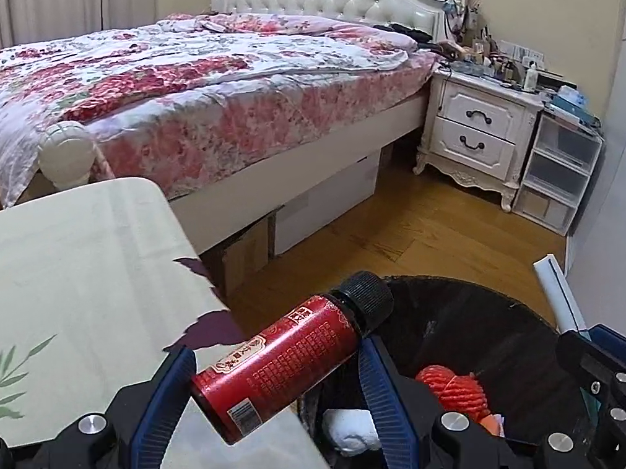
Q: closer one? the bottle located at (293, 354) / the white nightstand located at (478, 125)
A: bottle
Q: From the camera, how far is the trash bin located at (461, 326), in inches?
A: 13.6
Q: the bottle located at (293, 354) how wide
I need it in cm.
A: 2.2
